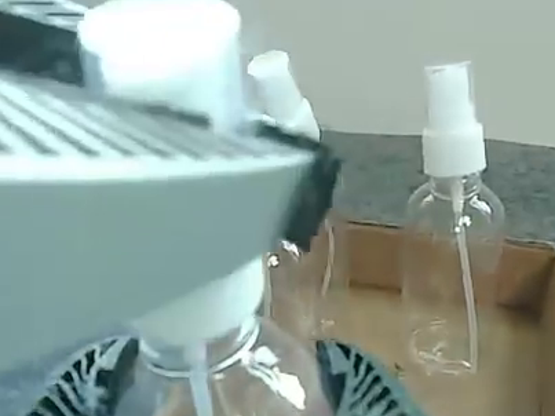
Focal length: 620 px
Checking the surface at x=503, y=261 against the surface at x=525, y=51, the one with less depth is the surface at x=503, y=261.
The photo places the surface at x=468, y=227 at a depth of 24.9 centimeters.
The surface at x=453, y=219 has a depth from the camera of 24.9 centimeters.
Straight-line distance, the surface at x=503, y=261 to the surface at x=405, y=10: 20.9 centimeters.
